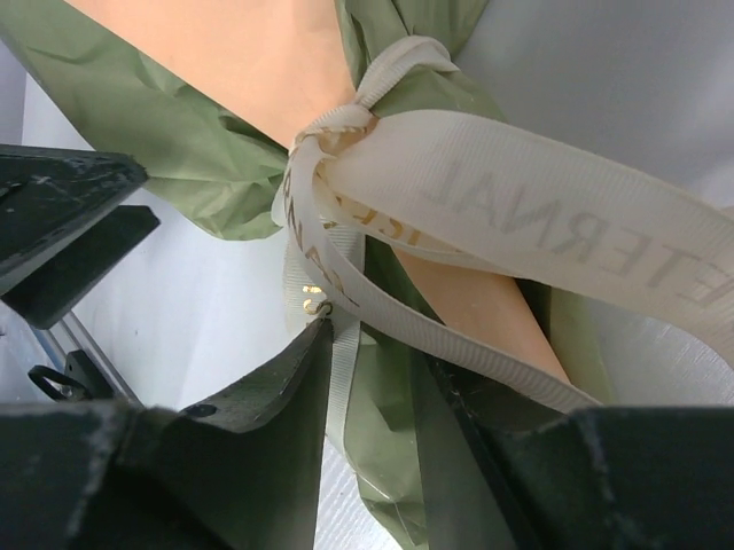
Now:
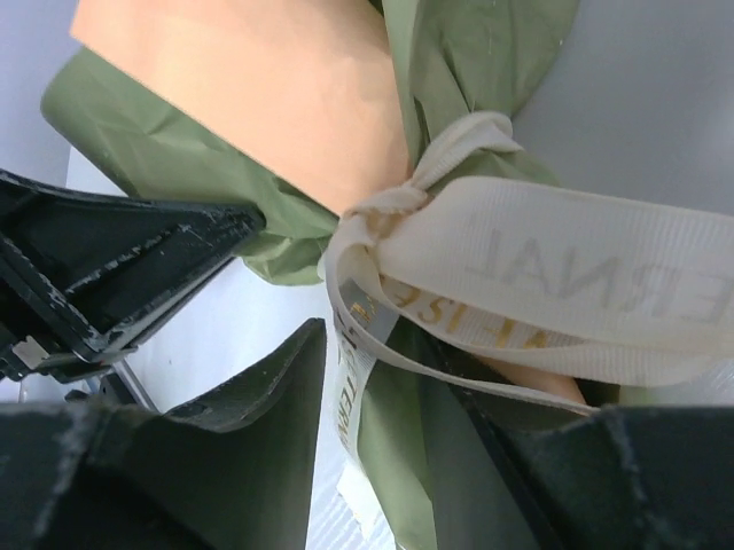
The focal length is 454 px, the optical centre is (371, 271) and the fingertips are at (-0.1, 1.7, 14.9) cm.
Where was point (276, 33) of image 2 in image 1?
out of view
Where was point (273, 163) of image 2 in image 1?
[217, 96]
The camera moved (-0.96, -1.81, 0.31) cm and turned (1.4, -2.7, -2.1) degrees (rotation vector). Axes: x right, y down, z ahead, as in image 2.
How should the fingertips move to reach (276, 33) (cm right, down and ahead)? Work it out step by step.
Match in image 1: out of view, so can't triangulate
Depth by eye ~ 13.0 cm
Right of the camera = (x - centre x) * depth / focal length = (276 - 371) * 13.0 / 454 = -2.7 cm
Down from the camera = (y - centre y) * depth / focal length = (33 - 271) * 13.0 / 454 = -6.8 cm
From the fingertips = (right, down, depth) - fingertips = (-2.7, -6.8, 13.0) - (-0.1, 1.7, 14.9) = (-2.6, -8.5, -1.9) cm
Is that point where the fingertips would close? no
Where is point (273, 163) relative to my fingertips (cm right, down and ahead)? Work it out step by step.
Match in image 1: (217, 96)
Lens distortion: small
Corrected for the turn = (217, 96) rotated by (-1.4, 2.7, 2.1) degrees = (248, 106)
Parallax in y = 106 - 163 = -57 px
Pixels from centre = 106 - 271 = -165 px
Depth = (focal length * move down - pixels from centre * move ahead) / parallax = (454 * (-1.81) - (-165) * 0.31) / (-57) = (-821.74 - (-51.15)) / (-57) = -770.59 / (-57) = 13.5 cm
Right of the camera = (x - centre x) * depth / focal length = (273 - 371) * 13.5 / 454 = -2.9 cm
Down from the camera = (y - centre y) * depth / focal length = (163 - 271) * 13.5 / 454 = -3.2 cm
From the fingertips = (right, down, depth) - fingertips = (-2.9, -3.2, 13.5) - (-0.1, 1.7, 14.9) = (-2.8, -4.9, -1.4) cm
Is that point where the fingertips would close? no
